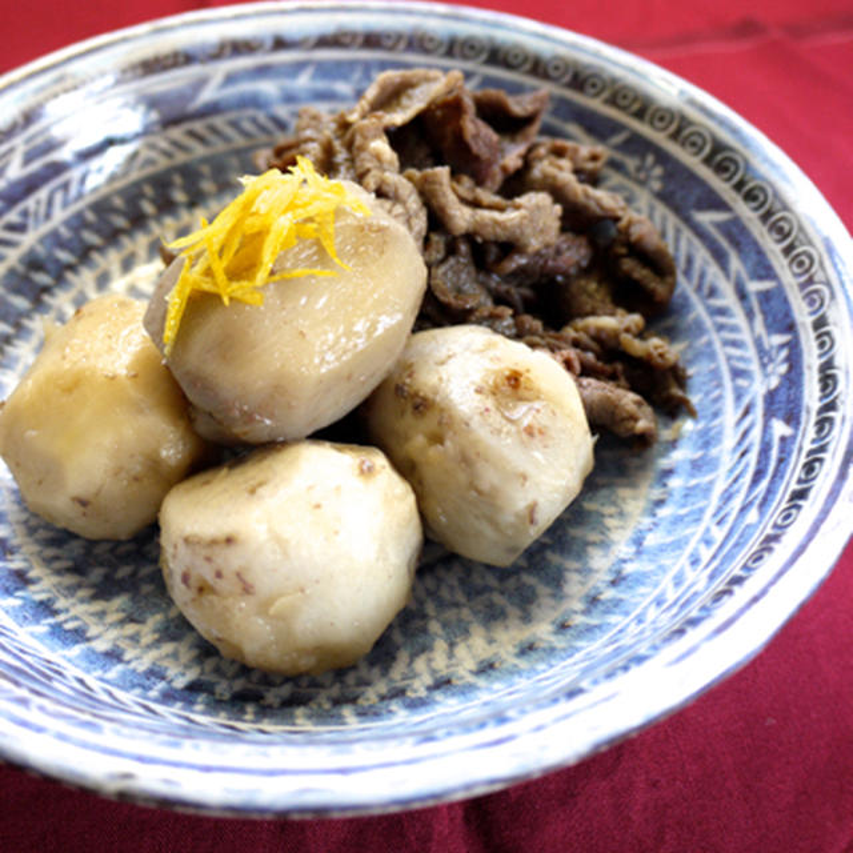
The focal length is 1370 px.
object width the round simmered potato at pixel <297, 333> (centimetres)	5
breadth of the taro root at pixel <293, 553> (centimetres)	5
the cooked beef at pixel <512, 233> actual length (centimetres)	10
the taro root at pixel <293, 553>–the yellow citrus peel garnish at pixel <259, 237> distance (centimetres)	6
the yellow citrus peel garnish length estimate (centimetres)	4
